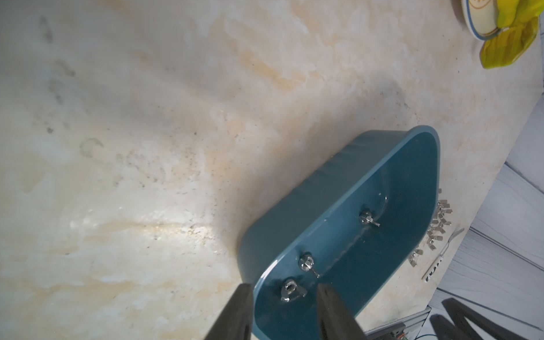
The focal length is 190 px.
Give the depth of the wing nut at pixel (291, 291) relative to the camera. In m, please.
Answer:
The wing nut at pixel (291, 291) is at a depth of 0.236 meters.
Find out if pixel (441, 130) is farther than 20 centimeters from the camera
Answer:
Yes.
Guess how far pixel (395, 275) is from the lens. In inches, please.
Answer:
Pixel (395, 275) appears at a camera distance of 16.0 inches.
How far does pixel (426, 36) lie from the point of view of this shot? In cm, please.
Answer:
Looking through the camera, pixel (426, 36) is about 23.7 centimeters away.
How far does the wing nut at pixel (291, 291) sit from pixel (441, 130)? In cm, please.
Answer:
Pixel (441, 130) and the wing nut at pixel (291, 291) are 34.2 centimeters apart.
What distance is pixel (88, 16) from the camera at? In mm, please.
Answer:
Looking through the camera, pixel (88, 16) is about 109 millimeters away.
